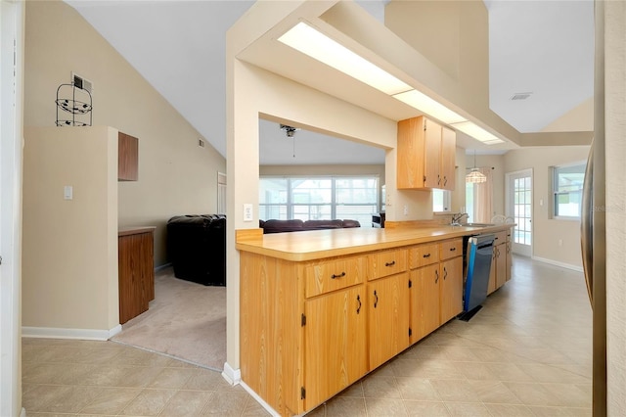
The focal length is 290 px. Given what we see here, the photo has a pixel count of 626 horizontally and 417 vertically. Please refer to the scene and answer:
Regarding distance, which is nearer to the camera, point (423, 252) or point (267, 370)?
point (267, 370)

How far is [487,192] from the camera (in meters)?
7.23

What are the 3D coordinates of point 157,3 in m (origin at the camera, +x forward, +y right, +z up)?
(3.34, -1.81, 2.39)

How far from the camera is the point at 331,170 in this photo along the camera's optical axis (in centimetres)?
880

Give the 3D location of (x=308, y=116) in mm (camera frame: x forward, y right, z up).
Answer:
(2248, -35, 718)

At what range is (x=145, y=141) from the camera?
477cm

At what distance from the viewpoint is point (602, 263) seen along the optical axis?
563mm

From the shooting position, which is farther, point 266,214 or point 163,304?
point 266,214

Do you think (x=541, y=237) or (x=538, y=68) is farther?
(x=541, y=237)

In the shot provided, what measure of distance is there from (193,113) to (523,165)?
7.34 metres

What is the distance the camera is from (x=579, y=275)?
4762 mm

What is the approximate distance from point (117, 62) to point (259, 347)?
461cm

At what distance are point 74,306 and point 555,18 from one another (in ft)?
18.0

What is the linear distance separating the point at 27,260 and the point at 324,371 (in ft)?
9.11

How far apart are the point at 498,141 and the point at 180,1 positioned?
4451 millimetres

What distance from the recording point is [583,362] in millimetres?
2088

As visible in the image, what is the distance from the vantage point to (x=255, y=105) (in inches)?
75.5

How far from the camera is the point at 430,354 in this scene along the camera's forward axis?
7.18 feet

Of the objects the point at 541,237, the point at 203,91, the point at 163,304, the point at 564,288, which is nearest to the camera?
the point at 163,304

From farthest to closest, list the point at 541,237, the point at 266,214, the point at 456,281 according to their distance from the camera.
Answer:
the point at 266,214
the point at 541,237
the point at 456,281

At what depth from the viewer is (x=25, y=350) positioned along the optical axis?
2.23 meters

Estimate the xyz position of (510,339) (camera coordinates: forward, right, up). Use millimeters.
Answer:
(2488, 1713, -1135)

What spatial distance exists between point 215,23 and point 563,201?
6.86 metres
